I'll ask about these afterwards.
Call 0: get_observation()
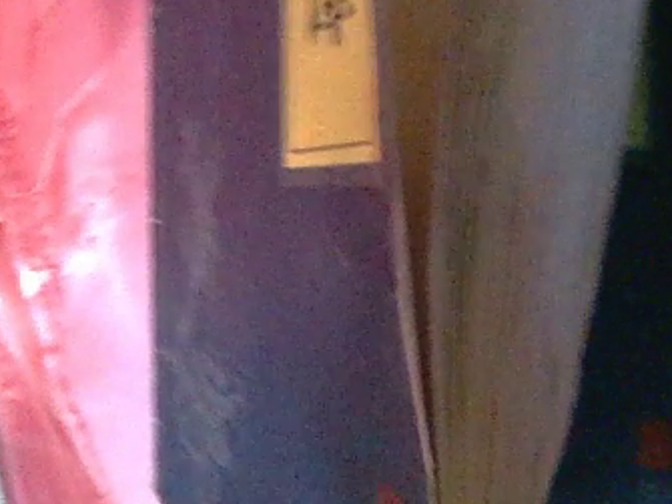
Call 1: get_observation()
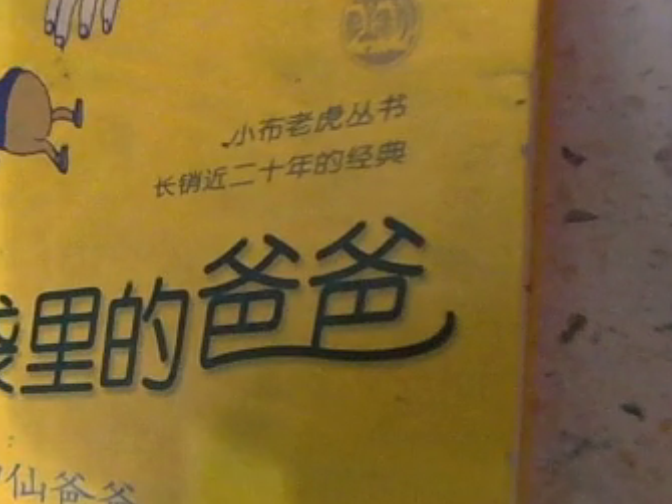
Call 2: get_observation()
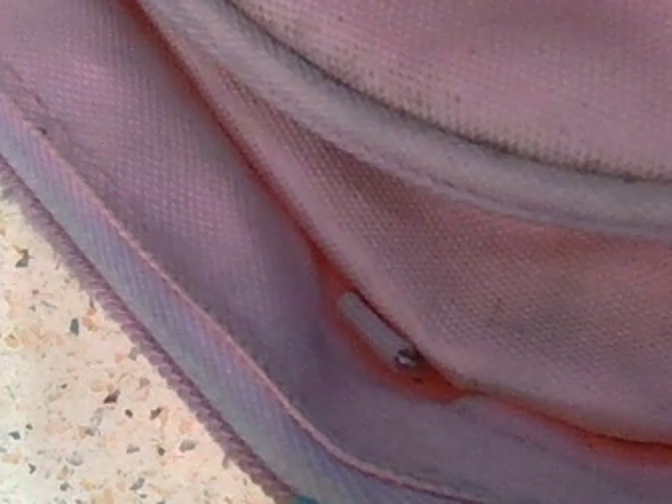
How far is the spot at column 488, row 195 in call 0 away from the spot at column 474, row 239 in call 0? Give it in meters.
0.005

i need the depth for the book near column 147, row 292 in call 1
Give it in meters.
0.106

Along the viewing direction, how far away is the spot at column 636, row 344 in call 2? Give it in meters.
0.076

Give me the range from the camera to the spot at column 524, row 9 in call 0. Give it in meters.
0.093

